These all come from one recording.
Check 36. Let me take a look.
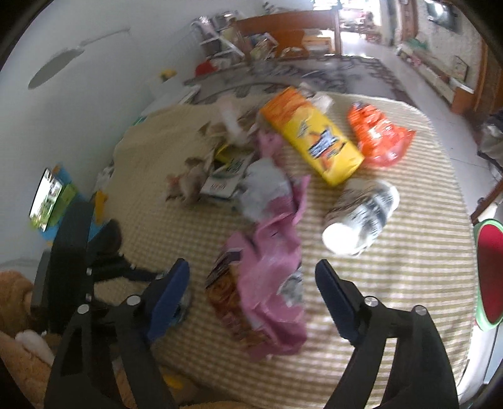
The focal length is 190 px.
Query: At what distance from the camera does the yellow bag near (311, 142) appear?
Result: 8.4 inches
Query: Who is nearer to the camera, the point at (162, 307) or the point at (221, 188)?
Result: The point at (162, 307)
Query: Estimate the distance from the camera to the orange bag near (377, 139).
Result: 8.5 inches
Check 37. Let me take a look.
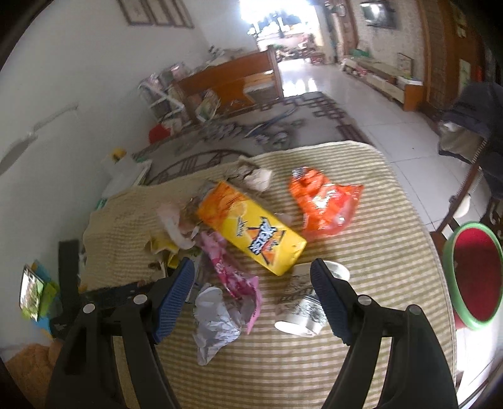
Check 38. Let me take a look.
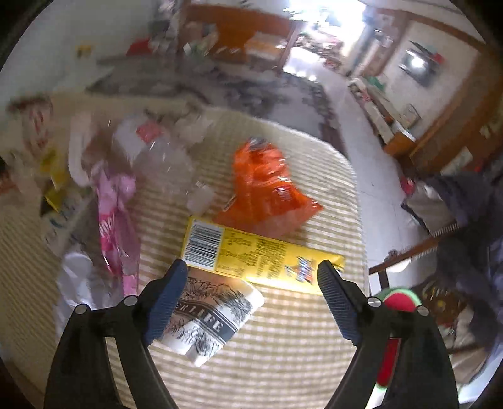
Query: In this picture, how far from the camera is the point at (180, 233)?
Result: 7.6 inches
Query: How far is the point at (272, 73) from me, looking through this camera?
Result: 18.1 inches
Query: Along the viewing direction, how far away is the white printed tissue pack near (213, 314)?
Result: 4.9 inches
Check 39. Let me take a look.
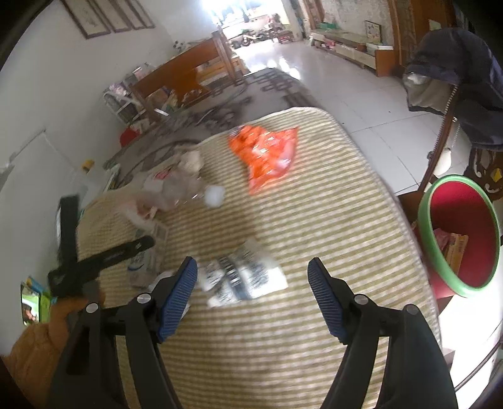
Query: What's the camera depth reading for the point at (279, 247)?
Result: 9.0 inches
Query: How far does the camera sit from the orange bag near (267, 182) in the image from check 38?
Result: 7.5 inches
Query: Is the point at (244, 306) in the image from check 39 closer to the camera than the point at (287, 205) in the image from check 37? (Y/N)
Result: Y
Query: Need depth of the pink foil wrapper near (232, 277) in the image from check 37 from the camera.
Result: 9.3 inches
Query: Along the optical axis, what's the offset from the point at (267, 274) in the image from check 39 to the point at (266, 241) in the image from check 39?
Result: 2.2 inches
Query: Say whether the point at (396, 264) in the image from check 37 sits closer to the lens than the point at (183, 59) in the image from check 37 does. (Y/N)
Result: Y
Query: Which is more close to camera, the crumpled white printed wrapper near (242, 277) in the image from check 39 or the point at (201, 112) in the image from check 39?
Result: The crumpled white printed wrapper near (242, 277) in the image from check 39
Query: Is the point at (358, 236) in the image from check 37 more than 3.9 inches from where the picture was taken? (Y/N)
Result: Y
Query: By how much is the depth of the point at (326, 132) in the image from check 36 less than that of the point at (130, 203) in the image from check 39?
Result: 1.6 inches
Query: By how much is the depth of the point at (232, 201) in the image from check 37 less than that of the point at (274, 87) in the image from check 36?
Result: 7.4 inches
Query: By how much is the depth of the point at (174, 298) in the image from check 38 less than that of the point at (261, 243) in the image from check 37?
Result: 5.7 inches
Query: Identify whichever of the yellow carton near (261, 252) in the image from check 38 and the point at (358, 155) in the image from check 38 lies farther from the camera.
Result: The point at (358, 155) in the image from check 38
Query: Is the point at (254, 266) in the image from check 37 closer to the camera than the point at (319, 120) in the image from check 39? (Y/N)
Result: Y
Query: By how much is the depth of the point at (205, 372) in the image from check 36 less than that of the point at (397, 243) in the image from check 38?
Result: 43.6 inches
